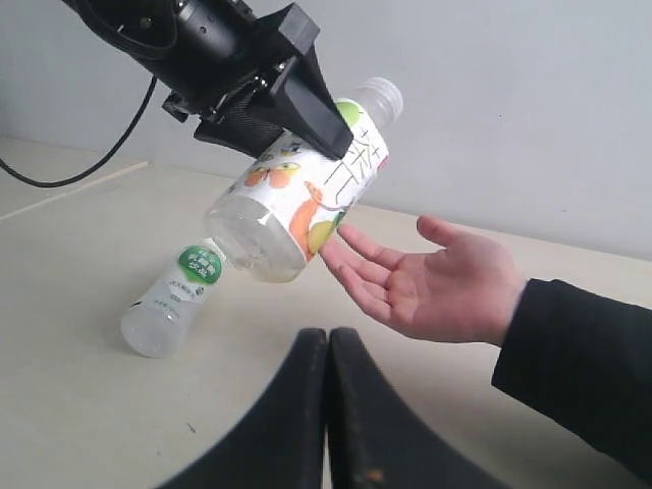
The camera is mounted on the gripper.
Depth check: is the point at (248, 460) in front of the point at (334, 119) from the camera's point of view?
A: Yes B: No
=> A
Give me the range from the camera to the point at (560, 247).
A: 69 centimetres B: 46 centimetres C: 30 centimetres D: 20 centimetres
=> A
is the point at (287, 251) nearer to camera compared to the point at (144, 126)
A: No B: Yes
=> B
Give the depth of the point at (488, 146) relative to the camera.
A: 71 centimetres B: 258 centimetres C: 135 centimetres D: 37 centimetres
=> A
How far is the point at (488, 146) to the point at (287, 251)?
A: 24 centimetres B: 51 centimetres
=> B
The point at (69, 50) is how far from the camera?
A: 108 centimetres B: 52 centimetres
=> A
